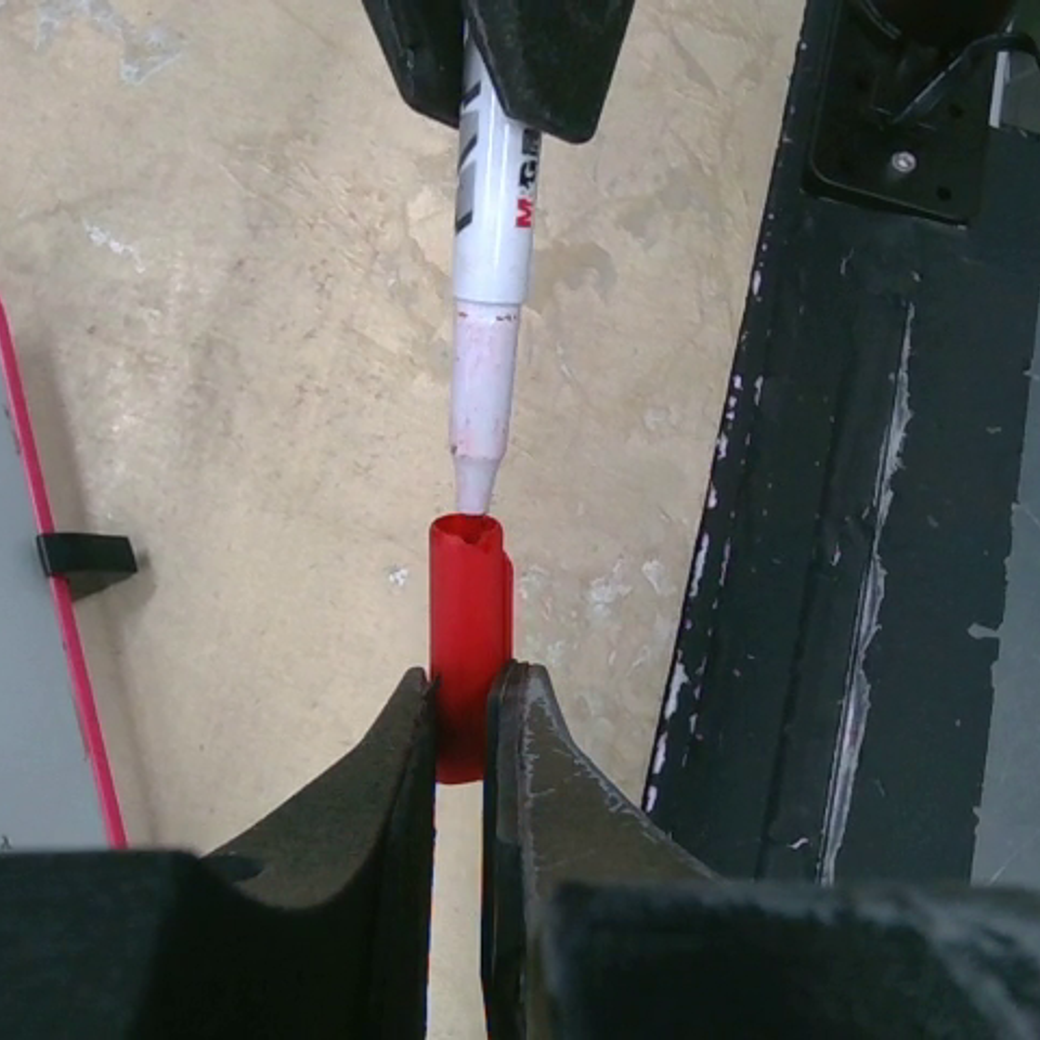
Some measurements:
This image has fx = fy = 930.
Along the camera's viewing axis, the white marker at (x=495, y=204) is 11.4 centimeters out.
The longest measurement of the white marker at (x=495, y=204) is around 5.2 centimeters.
